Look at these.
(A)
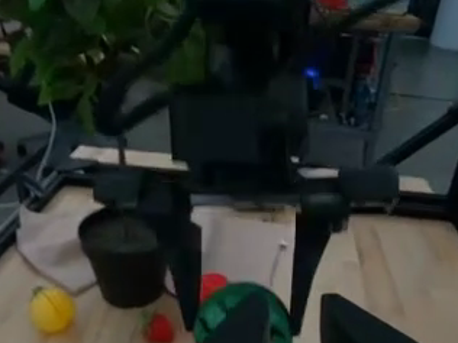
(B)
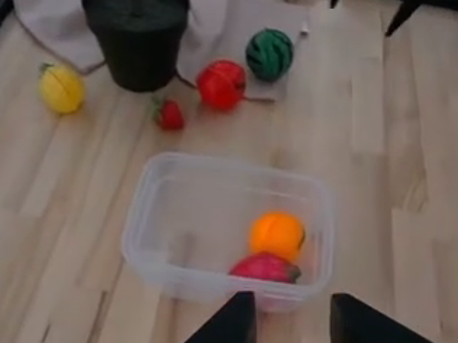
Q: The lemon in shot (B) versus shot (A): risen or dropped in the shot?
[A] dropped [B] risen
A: B
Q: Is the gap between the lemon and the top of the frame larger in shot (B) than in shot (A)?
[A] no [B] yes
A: A
